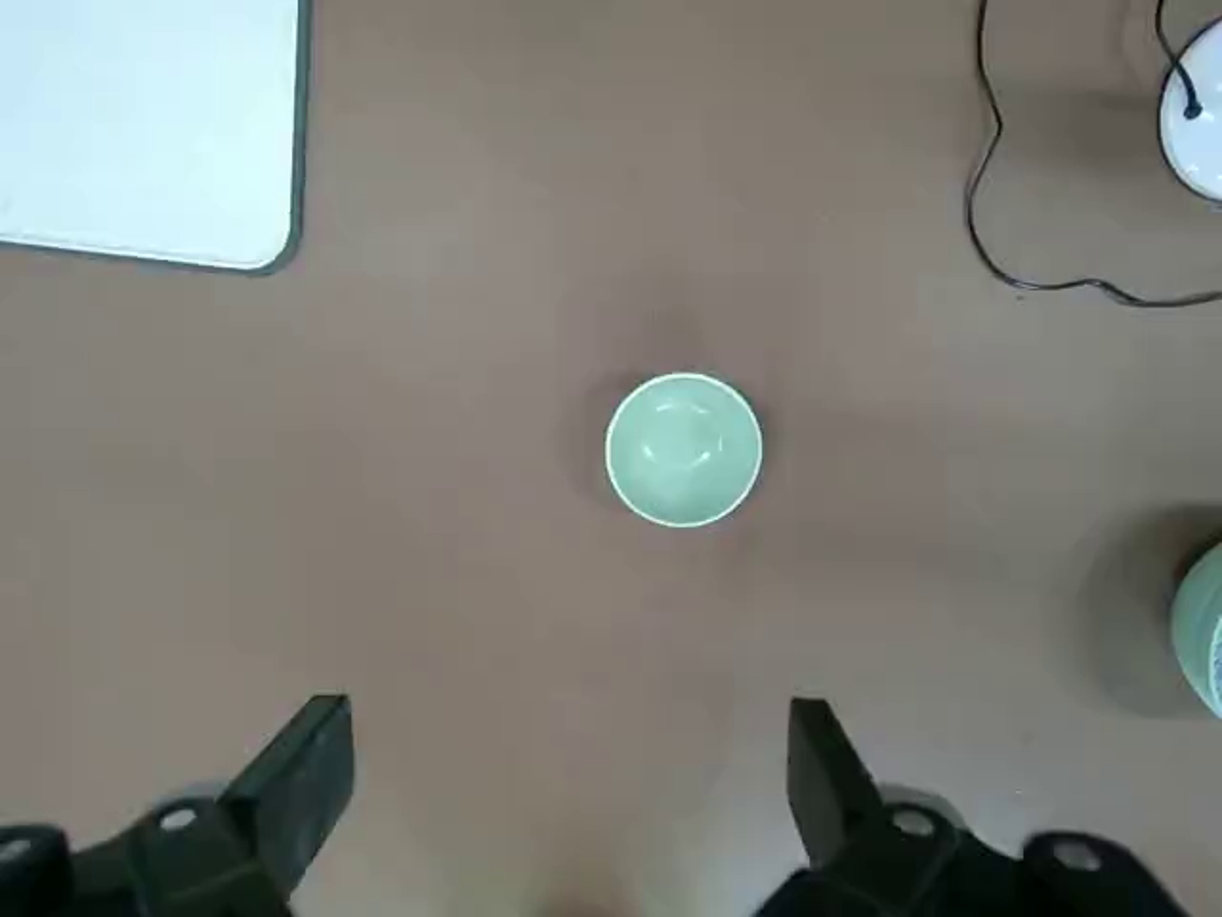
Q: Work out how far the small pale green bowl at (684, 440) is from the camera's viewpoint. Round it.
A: About 61 cm.
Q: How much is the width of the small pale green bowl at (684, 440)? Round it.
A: About 12 cm.
